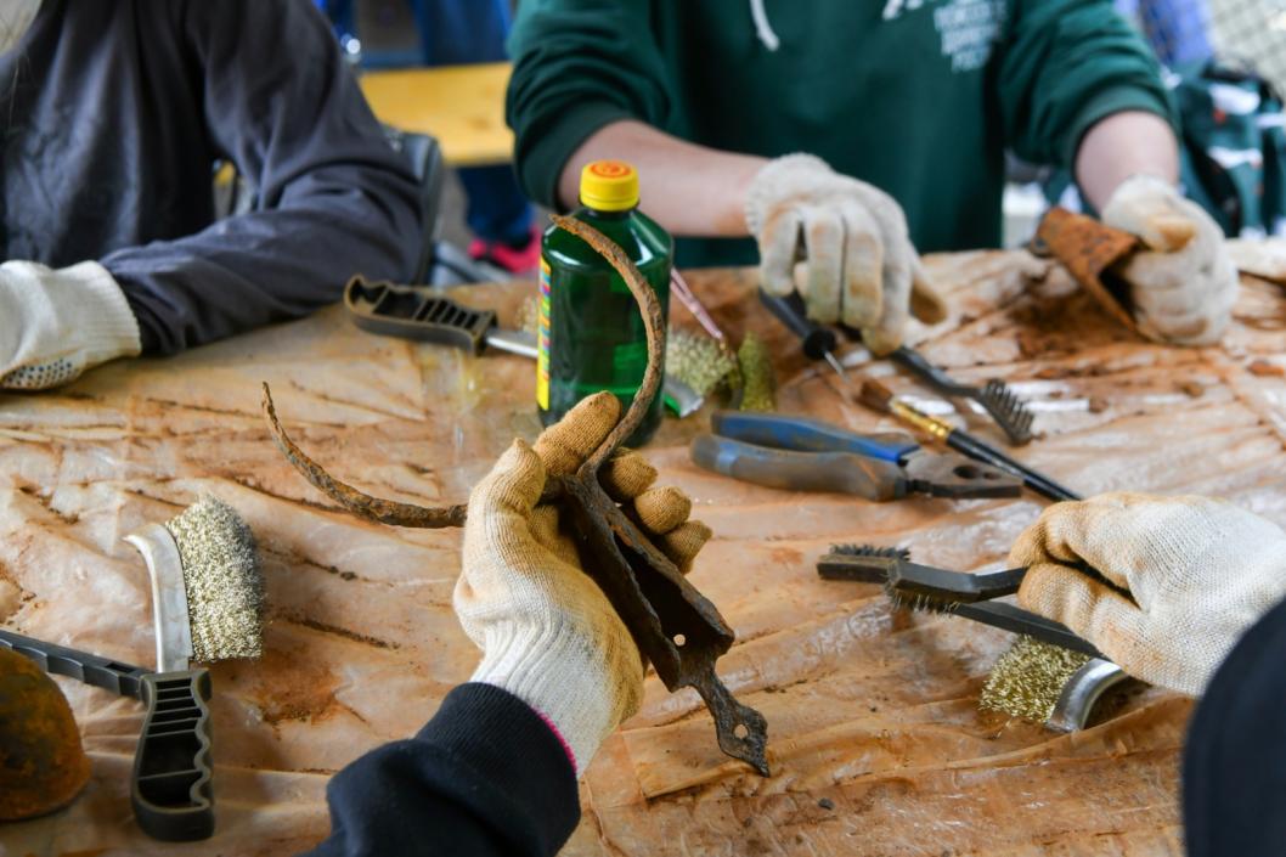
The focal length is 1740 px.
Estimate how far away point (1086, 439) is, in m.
1.017
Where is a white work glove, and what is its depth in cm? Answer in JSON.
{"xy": [553, 584], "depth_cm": 76.0}
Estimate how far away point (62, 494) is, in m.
0.915
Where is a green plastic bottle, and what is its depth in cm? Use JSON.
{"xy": [598, 300], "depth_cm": 95.9}
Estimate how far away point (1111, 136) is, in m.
1.270
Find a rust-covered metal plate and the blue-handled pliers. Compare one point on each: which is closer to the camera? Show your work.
Rust-covered metal plate: pixel (1089, 257), depth: about 111.4 cm
Blue-handled pliers: pixel (840, 460), depth: about 95.4 cm
Depths: 95.4 < 111.4
Closer: blue-handled pliers
